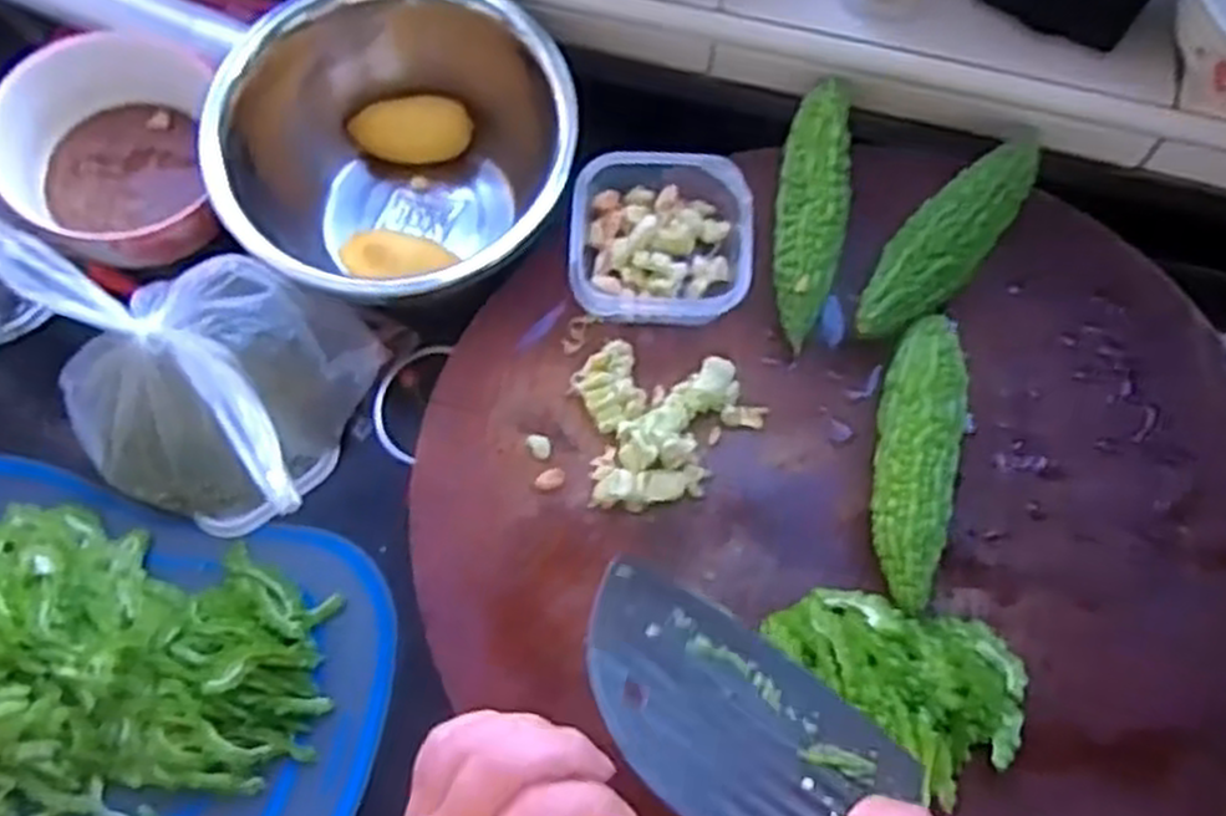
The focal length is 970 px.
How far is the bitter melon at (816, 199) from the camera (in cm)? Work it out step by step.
Edges: (831, 79), (794, 353)
Real size ≈ 14.4 cm
Apparent size = √((831 − 794)² + (353 − 79)²) = 276 px
Distance from the camera = focal length × real size / apparent size = 970 × 14.4 / 276 = 50.6 cm
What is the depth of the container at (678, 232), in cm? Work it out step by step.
Edges: (568, 239), (755, 239)
Real size ≈ 9.6 cm
Apparent size = 755 − 568 = 187 px
Distance from the camera = focal length × real size / apparent size = 970 × 9.6 / 187 = 49.8 cm
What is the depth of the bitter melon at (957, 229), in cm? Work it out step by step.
Edges: (1035, 145), (857, 337)
Real size ≈ 13.5 cm
Apparent size = √((1035 − 857)² + (337 − 145)²) = 262 px
Distance from the camera = focal length × real size / apparent size = 970 × 13.5 / 262 = 50.0 cm
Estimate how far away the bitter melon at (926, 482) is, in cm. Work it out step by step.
Edges: (935, 313), (910, 615)
Real size ≈ 14.8 cm
Apparent size = √((935 − 910)² + (615 − 313)²) = 303 px
Distance from the camera = focal length × real size / apparent size = 970 × 14.8 / 303 = 47.4 cm
